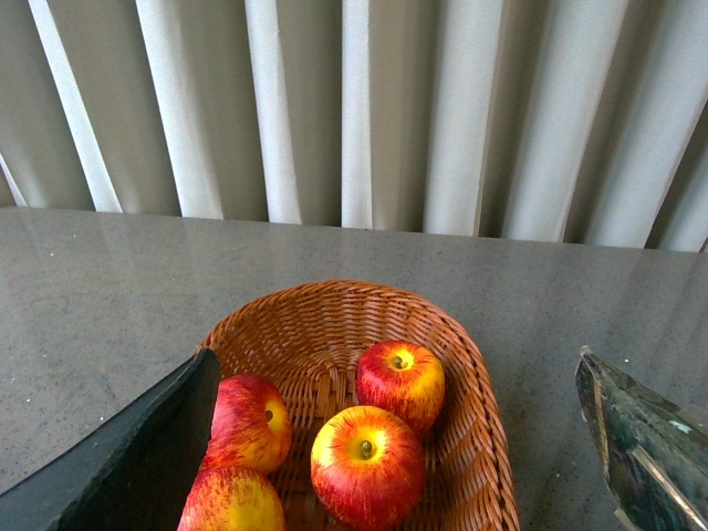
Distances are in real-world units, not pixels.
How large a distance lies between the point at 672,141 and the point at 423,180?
0.325 m

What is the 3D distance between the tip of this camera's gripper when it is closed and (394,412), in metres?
0.225

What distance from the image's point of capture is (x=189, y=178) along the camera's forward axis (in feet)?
2.224

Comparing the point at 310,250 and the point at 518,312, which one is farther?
the point at 310,250

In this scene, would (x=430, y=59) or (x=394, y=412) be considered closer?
(x=394, y=412)

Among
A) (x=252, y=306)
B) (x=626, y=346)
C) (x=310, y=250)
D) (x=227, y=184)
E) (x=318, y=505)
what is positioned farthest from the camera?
(x=227, y=184)

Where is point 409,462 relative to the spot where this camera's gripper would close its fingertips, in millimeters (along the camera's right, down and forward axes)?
(26, 95, 166)

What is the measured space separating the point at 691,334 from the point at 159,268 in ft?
2.146

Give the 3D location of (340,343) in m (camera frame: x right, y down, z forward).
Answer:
(-0.012, 0.071, 0.440)

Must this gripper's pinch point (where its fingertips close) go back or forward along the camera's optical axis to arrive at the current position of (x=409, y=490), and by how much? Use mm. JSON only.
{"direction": "forward", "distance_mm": 159}

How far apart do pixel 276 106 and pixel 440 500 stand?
19.80 inches

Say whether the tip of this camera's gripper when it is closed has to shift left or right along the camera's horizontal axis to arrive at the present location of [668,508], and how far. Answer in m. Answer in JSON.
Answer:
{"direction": "right", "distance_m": 0.044}

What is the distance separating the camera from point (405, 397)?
31.3 centimetres

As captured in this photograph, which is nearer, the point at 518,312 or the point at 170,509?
the point at 170,509

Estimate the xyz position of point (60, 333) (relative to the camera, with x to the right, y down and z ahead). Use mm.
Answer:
(-323, 68, 484)

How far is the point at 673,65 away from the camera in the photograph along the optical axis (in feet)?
1.734

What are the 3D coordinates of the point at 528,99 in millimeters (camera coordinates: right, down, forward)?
(237, -233, 591)

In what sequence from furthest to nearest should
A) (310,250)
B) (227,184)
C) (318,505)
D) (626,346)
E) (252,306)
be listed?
(227,184) > (310,250) > (626,346) > (252,306) > (318,505)

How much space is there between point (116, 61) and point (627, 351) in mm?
741

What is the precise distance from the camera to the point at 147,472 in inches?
2.81

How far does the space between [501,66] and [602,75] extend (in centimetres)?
12.0

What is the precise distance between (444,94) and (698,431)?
1.856ft

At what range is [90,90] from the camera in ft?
1.993

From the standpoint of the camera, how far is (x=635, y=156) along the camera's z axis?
59.9cm

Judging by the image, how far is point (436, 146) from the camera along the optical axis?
615mm

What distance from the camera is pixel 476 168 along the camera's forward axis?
0.615 metres

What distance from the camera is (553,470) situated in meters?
0.342
